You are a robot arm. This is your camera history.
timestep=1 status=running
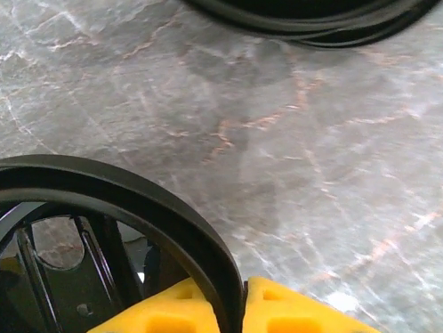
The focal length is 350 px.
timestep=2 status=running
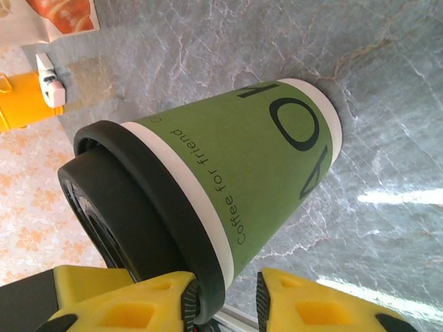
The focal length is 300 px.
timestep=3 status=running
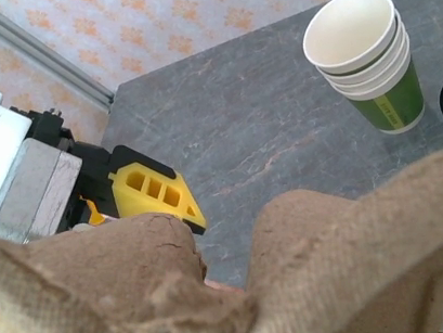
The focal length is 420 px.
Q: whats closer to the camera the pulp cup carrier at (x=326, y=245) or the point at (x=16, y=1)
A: pulp cup carrier at (x=326, y=245)
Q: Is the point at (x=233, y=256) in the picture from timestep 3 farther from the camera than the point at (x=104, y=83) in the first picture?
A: Yes
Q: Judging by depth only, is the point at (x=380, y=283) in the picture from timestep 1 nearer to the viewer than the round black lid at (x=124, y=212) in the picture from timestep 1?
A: No
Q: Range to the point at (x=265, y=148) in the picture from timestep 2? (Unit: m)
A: 0.115
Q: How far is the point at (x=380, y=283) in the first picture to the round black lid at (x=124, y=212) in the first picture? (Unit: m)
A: 0.109
